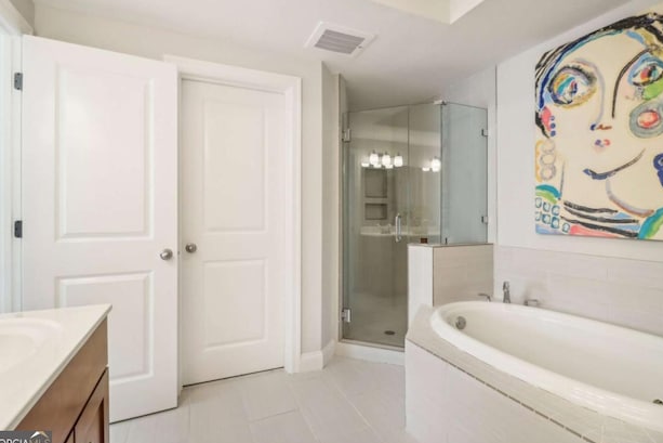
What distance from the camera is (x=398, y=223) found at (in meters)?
2.70

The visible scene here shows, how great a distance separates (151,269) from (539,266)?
7.81 feet

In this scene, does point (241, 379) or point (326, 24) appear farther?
point (241, 379)

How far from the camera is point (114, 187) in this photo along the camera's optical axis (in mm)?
1741

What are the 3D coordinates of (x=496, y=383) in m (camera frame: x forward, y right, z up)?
(1.20, 0.61, -0.60)

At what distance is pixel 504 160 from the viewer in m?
2.33

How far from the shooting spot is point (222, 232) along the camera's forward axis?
7.19 ft

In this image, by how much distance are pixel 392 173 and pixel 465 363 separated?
5.55 ft

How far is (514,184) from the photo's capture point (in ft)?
7.41

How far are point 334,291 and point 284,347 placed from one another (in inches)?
22.1

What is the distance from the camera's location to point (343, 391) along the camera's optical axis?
2.07 metres

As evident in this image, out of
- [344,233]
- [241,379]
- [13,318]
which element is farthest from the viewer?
[344,233]

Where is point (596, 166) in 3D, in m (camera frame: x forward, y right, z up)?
(1.77, 1.44, 0.30)

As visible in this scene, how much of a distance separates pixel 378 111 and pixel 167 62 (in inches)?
60.4

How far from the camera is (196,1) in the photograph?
1.66 m

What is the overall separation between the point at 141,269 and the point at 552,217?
244 centimetres

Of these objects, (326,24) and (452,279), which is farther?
(452,279)

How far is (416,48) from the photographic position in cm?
212

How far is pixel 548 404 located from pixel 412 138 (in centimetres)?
203

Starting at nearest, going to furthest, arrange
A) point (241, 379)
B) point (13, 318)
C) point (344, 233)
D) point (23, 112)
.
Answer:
point (13, 318)
point (23, 112)
point (241, 379)
point (344, 233)

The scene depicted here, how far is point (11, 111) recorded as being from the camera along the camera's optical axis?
61.1 inches

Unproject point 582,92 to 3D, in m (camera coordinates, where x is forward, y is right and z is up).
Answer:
(1.83, 1.41, 0.72)

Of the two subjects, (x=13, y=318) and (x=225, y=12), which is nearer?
(x=13, y=318)
